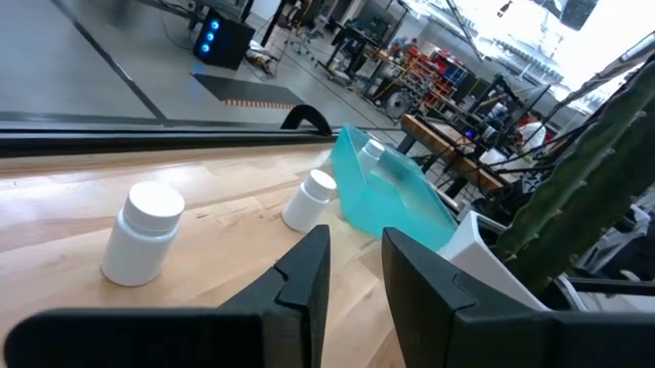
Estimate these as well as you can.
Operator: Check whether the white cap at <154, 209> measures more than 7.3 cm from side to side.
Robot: No
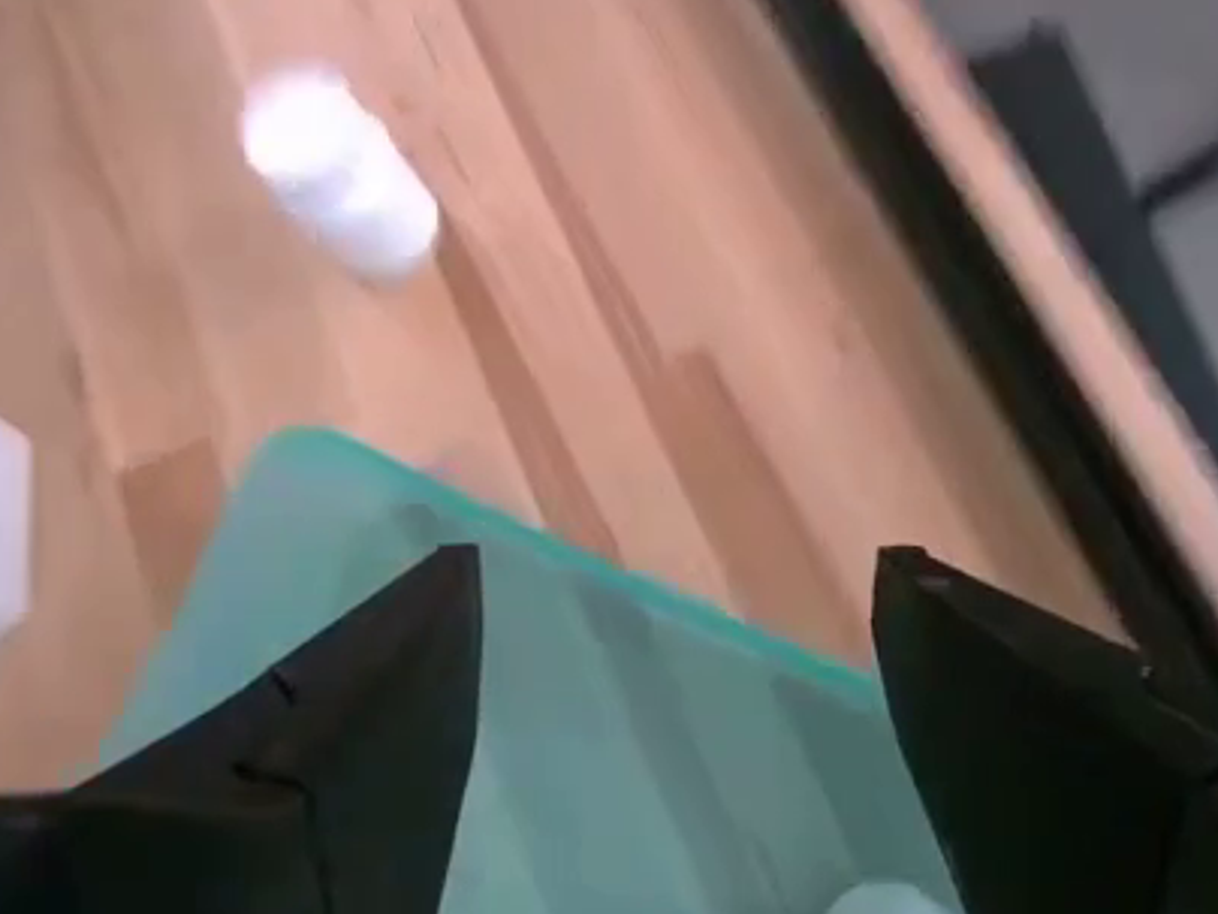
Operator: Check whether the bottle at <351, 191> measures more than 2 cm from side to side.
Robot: Yes
